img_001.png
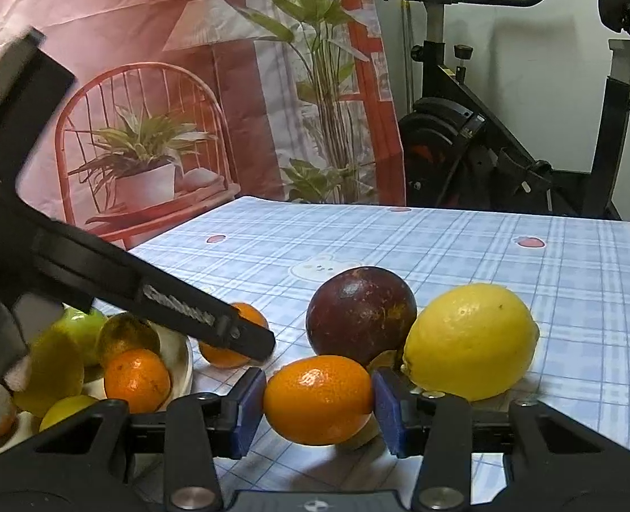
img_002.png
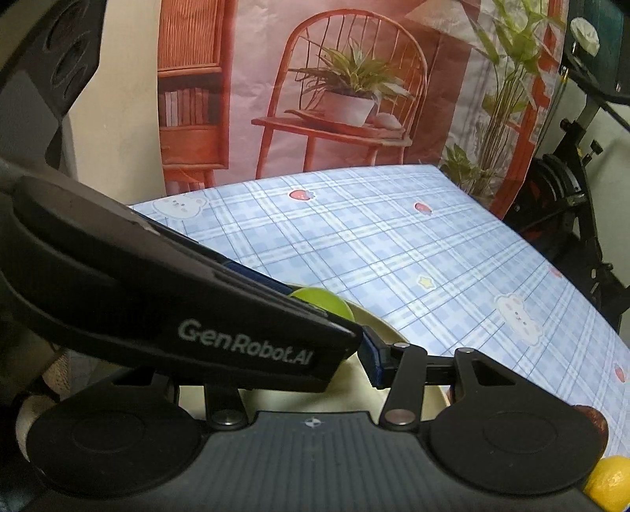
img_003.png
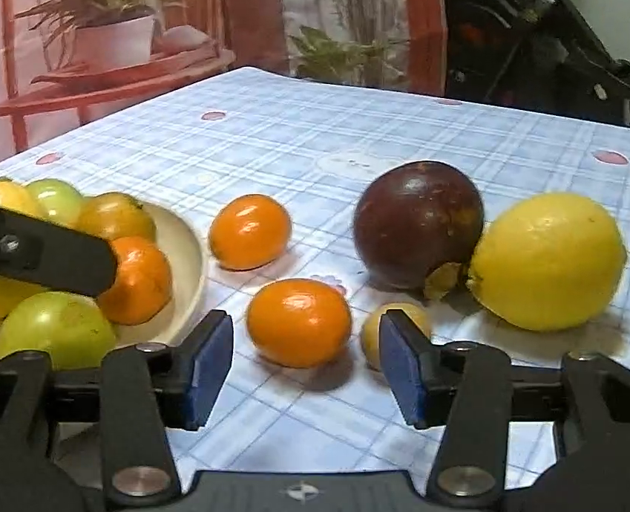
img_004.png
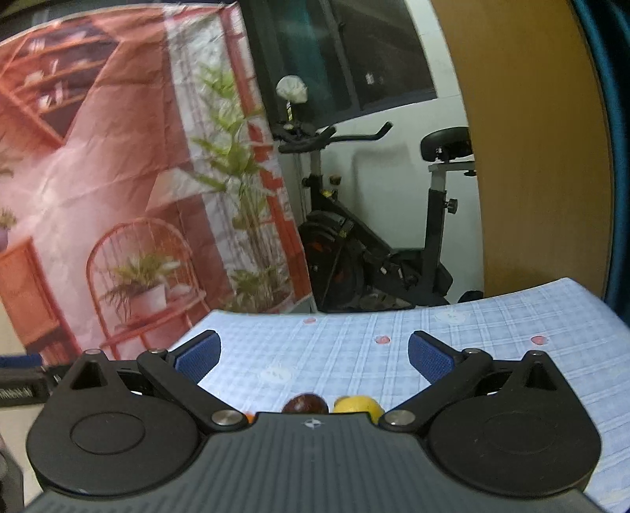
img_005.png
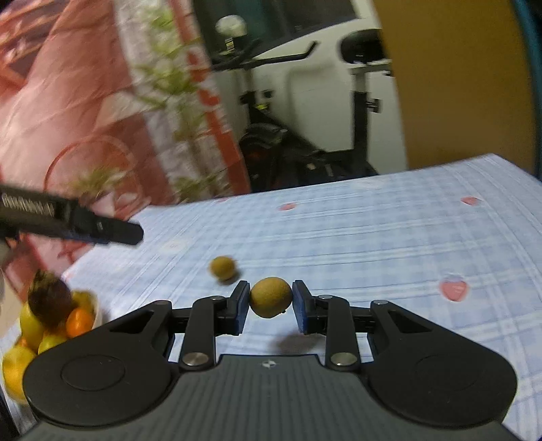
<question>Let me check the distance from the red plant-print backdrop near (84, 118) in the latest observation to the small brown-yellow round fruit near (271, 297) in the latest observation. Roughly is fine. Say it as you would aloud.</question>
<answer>One thousand five millimetres.</answer>
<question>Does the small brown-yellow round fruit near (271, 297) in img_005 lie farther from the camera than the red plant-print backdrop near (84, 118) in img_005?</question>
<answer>No.</answer>
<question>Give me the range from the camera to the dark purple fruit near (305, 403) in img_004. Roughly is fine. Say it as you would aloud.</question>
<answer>Three hundred eleven millimetres.</answer>
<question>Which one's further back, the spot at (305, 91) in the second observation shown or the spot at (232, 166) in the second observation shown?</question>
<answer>The spot at (232, 166) in the second observation shown.</answer>
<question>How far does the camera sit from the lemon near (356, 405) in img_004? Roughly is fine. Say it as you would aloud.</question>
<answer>Two hundred ninety-one millimetres.</answer>
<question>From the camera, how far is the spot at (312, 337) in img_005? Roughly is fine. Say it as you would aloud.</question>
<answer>One hundred sixty-seven millimetres.</answer>
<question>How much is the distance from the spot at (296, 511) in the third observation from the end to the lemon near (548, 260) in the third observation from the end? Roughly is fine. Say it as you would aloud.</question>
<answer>One hundred sixty-three millimetres.</answer>
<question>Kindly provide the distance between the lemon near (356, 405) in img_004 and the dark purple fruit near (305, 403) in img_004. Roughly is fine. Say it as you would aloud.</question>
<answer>Sixty millimetres.</answer>
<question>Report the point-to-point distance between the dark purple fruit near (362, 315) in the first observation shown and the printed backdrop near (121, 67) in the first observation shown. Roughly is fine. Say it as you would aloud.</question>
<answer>Eight hundred sixty-two millimetres.</answer>
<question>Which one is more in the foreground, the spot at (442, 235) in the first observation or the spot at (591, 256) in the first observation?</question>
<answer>The spot at (591, 256) in the first observation.</answer>
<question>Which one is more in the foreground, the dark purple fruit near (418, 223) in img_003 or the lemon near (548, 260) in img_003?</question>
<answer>The lemon.</answer>
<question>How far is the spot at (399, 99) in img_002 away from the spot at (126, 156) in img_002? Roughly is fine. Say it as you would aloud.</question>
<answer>Eight hundred five millimetres.</answer>
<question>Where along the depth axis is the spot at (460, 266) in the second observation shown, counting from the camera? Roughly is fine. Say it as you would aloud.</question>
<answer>Two hundred seventy-seven millimetres.</answer>
